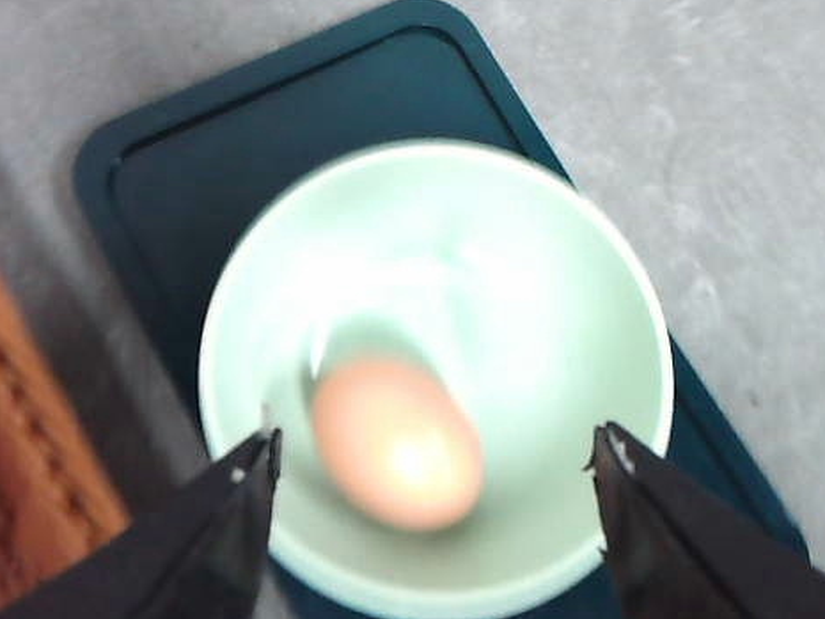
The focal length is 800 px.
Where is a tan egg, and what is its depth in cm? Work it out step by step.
Pixel: (396, 444)
Edges: (334, 365), (458, 522)
Apparent size = sqrt((458 - 334)**2 + (522 - 365)**2) = 200 px
Physical size ~ 6.6 cm
Distance from the camera = focal length * physical size / apparent size = 800 * 6.6 / 200 = 26.4 cm
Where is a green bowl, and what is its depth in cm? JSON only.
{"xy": [529, 313], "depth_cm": 28.9}
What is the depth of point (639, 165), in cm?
33.2
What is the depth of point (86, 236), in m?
0.29
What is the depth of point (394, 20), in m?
0.32
